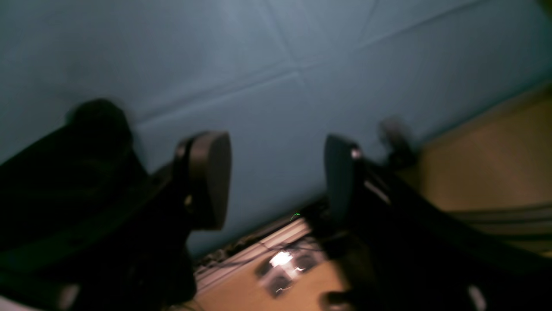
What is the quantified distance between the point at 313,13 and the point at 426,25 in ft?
0.55

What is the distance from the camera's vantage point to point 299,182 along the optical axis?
276 millimetres

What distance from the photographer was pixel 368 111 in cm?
30.4

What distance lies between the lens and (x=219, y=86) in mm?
301

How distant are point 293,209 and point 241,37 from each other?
237 mm

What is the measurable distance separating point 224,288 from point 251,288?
0.03 meters

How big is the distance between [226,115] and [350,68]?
0.18 m

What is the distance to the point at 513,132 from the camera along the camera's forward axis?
306mm

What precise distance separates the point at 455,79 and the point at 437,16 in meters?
0.11

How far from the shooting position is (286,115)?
0.974 ft

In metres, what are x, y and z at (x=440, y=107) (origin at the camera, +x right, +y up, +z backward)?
(0.216, 0.064, -0.311)

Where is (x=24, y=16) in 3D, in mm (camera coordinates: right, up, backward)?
(-338, 186, -308)

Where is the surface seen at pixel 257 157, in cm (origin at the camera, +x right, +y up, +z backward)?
(-2.3, -0.1, -28.1)

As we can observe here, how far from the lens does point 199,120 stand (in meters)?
0.29

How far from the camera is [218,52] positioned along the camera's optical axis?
1.027ft

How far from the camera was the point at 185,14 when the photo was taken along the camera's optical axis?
323mm

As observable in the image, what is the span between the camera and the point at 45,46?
301 millimetres

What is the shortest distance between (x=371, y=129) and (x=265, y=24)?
20.3cm
